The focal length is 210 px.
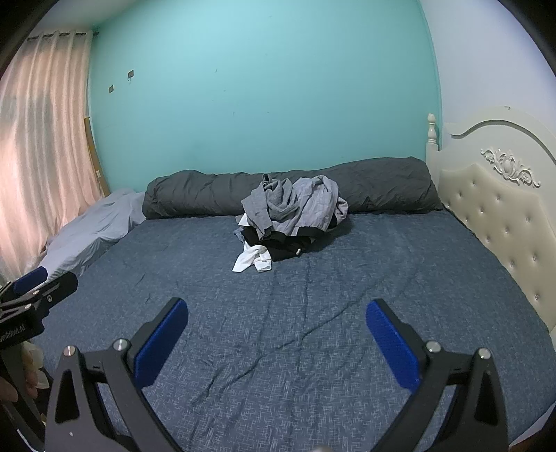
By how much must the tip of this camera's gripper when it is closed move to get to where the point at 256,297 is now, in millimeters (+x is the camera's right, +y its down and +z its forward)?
(-68, 147, 532)

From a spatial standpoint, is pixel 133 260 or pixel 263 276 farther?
pixel 133 260

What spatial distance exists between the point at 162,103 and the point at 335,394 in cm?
187.4

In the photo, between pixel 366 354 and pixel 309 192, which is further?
pixel 309 192

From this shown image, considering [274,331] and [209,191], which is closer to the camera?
[274,331]

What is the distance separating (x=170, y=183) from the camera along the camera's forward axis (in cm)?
122.8

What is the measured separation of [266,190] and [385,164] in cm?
70.2

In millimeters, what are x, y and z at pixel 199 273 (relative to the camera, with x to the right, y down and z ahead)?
(-305, 134, 789)

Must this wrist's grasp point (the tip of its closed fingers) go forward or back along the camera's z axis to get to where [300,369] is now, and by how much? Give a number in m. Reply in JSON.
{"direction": "forward", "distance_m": 0.306}

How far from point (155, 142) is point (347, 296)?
1.68m

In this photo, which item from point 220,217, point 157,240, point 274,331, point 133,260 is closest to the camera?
point 274,331

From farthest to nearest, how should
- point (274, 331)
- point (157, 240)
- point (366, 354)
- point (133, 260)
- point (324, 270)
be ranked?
point (157, 240)
point (133, 260)
point (324, 270)
point (274, 331)
point (366, 354)

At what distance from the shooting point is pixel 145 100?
117.5 cm

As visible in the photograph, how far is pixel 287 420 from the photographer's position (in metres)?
0.32

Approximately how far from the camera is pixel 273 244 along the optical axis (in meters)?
0.84

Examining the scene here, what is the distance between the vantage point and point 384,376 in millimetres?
376

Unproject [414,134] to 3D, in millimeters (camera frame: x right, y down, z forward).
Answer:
(901, -689, 1072)

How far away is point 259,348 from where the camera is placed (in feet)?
1.63

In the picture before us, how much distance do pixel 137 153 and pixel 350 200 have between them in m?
1.69

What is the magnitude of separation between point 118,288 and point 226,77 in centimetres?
136.7

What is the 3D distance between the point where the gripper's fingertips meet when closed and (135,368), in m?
0.09

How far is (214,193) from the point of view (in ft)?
3.89

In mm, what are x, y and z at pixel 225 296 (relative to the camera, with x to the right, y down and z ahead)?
(-173, 187, 677)

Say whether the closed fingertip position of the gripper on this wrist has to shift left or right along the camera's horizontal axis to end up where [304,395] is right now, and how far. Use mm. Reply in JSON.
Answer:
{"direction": "right", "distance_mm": 58}

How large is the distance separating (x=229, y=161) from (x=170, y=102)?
2.252 ft

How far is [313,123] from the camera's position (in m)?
1.18

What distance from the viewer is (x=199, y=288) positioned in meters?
0.71
